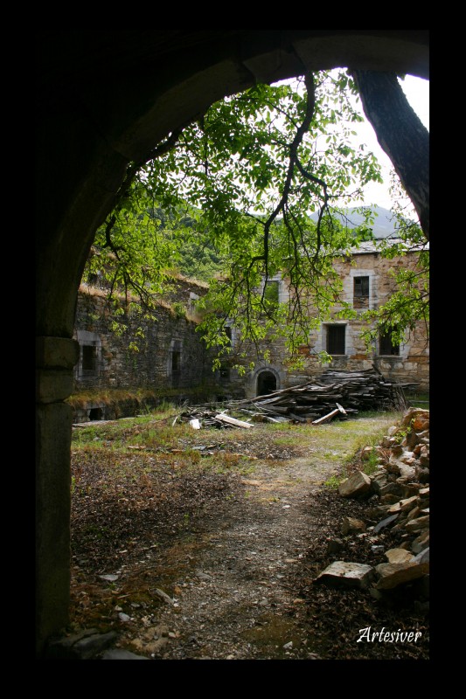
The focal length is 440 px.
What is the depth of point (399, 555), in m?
3.309
